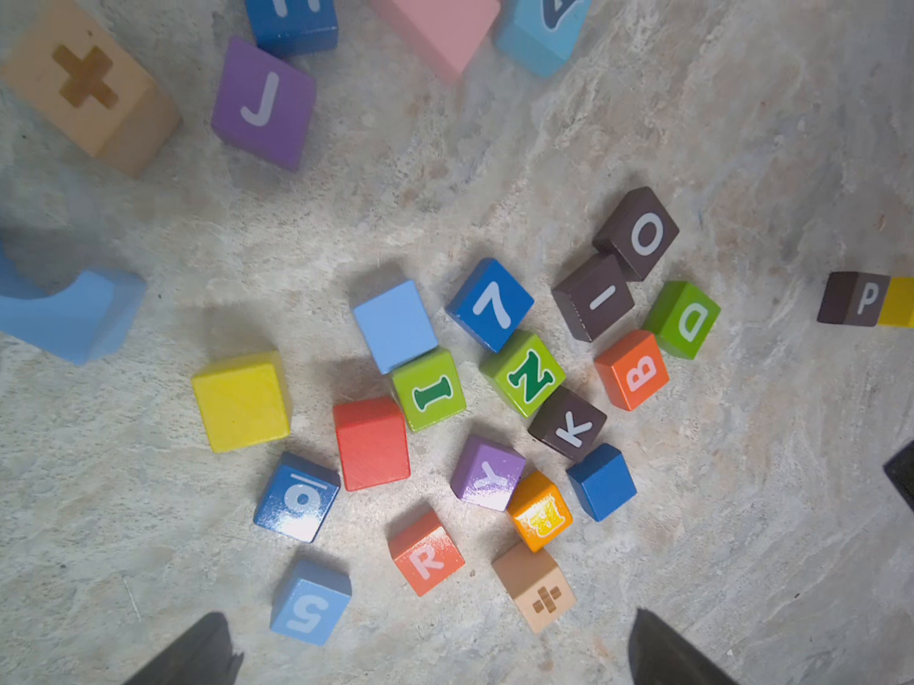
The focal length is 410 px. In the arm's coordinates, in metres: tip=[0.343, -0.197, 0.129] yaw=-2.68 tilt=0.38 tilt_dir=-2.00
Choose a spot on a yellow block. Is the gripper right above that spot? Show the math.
Yellow block: pixel (242, 392)
Spot straight below the gripper: (372, 469)
Gap right in the image ≈ -0.047 m
Gap up in the image ≈ 0.035 m
Image right, in the arm's axes = (cos(yaw), sin(yaw)) = (cos(-2.68), sin(-2.68)) = (-0.895, -0.445)
Image up, in the arm's axes = (-sin(yaw), cos(yaw)) = (0.445, -0.895)
Move = gap right × image right + gap up × image up = -0.047 × (-0.895, -0.445) + 0.035 × (0.445, -0.895) = (0.058, -0.010) m
Goal = tip + move = (0.343, -0.197) + (0.058, -0.010) = (0.401, -0.207) m
Distance to move = √(0.058² + (-0.010)²) = 0.059 m
Lined up (within 0.02 m)? 0.059 ≥ 0.02, so no
